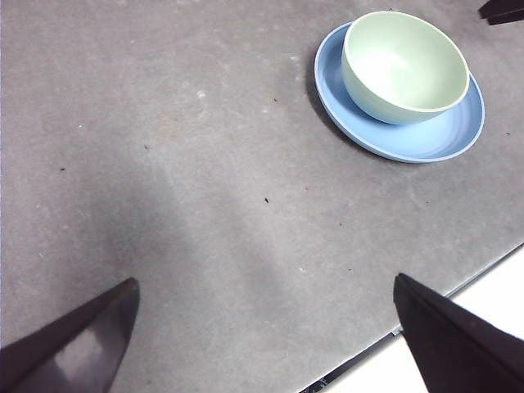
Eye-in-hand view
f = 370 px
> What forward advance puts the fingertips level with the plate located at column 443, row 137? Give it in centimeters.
It's 31.3 centimeters.
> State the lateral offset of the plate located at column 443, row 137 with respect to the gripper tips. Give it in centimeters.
19.6 centimeters right.
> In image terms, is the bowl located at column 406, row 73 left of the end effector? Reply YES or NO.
NO
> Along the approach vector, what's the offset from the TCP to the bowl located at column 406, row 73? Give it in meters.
0.377 meters from the fingertips.
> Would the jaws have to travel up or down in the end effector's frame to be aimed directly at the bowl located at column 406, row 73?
You'd move up.
